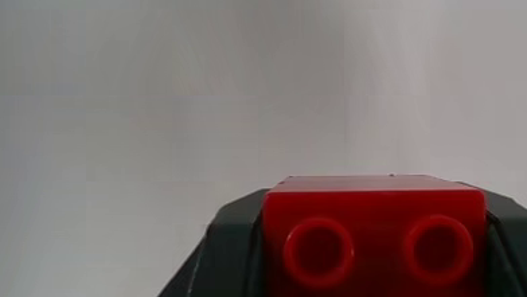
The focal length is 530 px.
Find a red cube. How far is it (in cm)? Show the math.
Position in the image: (375, 257)
Endpoints: (268, 294), (484, 290)
Size in pixels = √((484 − 268)² + (294 − 290)²) = 216 px
Real size ≈ 3.0 cm
Distance = focal length × real size ÷ size in pixels = 530 × 3.0 ÷ 216 = 7.4 cm
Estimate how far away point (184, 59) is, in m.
0.18
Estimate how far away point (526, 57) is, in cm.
17.9
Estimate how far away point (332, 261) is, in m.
0.07
